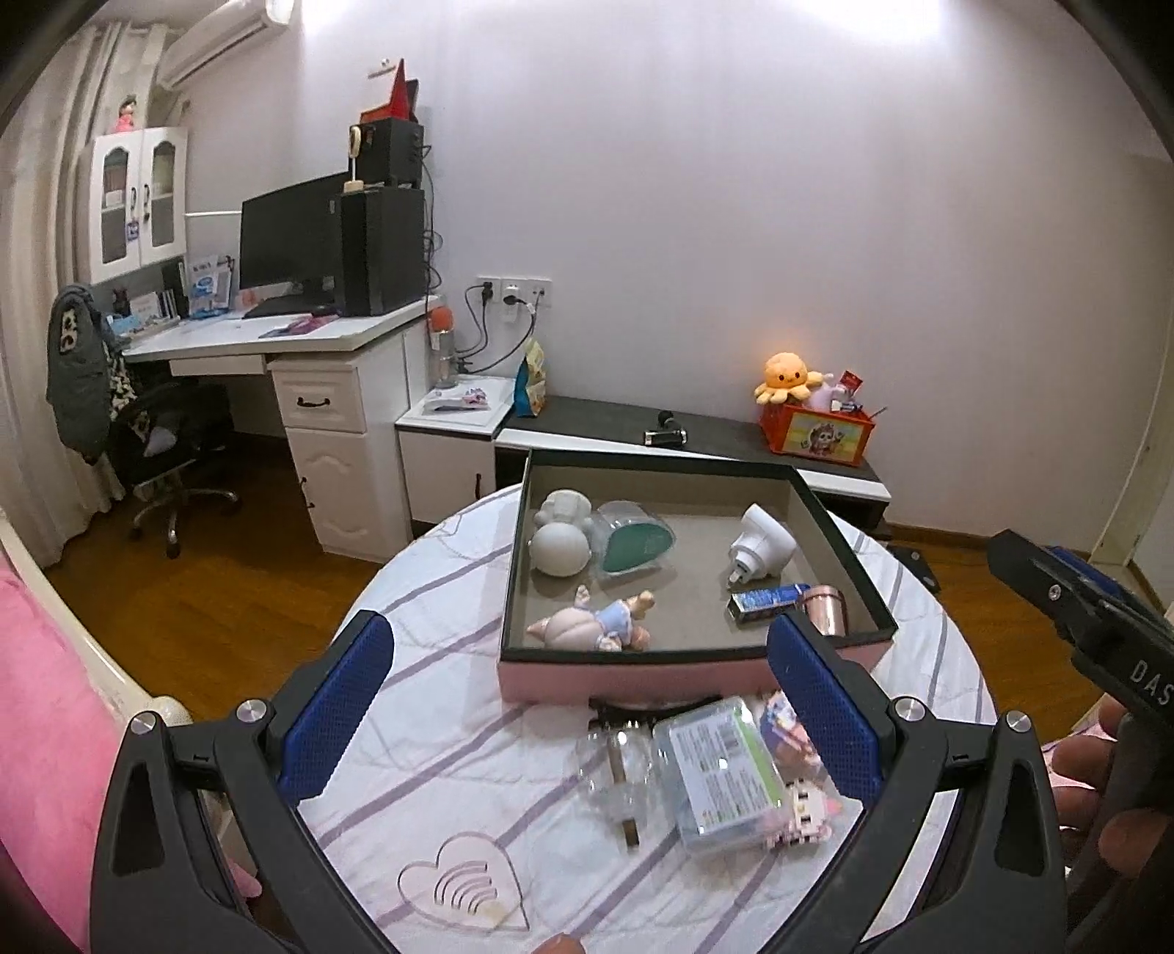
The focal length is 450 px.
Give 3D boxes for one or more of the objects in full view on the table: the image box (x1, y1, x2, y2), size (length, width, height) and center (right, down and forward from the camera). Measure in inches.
clear plastic box: [653, 697, 795, 855], [3.6, 2.3, 1.8], [2.9, 6.6, 7.8] in

